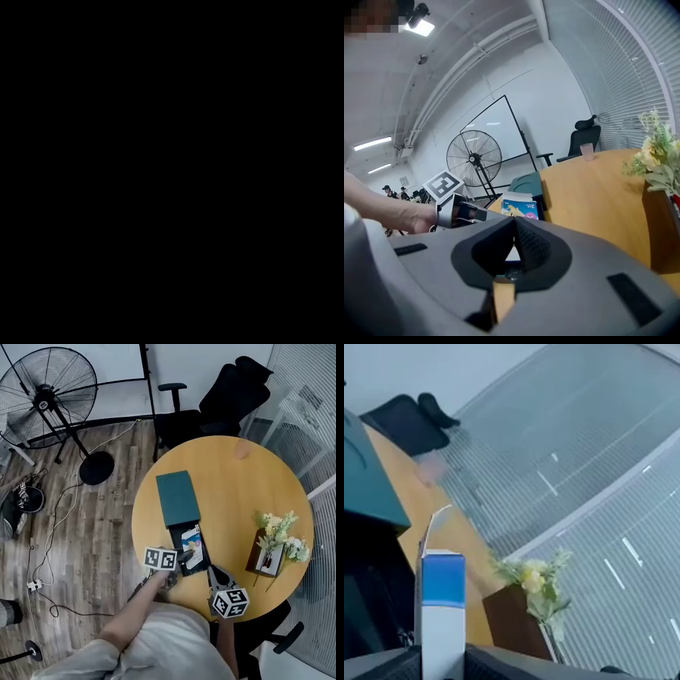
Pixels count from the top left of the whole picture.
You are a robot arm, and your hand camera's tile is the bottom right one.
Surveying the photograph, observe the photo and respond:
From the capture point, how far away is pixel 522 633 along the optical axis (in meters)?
0.332

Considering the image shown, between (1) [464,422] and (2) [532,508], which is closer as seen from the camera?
(2) [532,508]

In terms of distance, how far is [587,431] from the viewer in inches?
40.10

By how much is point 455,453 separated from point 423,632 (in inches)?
48.11

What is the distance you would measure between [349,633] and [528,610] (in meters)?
0.302

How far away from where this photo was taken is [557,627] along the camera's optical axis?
524 mm

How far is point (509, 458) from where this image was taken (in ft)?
3.499

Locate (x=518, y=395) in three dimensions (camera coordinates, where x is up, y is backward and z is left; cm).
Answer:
(72.5, -122.4, -7.8)

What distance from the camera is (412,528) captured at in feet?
1.054

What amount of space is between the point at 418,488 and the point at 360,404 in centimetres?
106.3

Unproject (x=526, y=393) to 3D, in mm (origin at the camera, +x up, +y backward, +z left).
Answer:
(721, -1210, -125)

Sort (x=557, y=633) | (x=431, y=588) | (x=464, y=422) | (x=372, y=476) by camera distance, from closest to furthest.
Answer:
(x=431, y=588)
(x=372, y=476)
(x=557, y=633)
(x=464, y=422)

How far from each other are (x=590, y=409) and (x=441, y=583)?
1221 millimetres

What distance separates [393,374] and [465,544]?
122.6 cm

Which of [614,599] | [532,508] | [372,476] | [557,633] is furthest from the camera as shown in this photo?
[532,508]

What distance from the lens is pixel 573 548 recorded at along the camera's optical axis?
834 mm

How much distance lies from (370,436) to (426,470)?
0.190 meters

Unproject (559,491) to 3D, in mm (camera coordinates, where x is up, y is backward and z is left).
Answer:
(93, -940, -215)

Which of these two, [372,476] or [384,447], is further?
[384,447]

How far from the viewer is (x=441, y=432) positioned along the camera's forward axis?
109.4 cm

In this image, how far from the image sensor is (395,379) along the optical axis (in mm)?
1026

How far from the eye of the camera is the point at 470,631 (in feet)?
0.936

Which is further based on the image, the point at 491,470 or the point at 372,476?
the point at 491,470
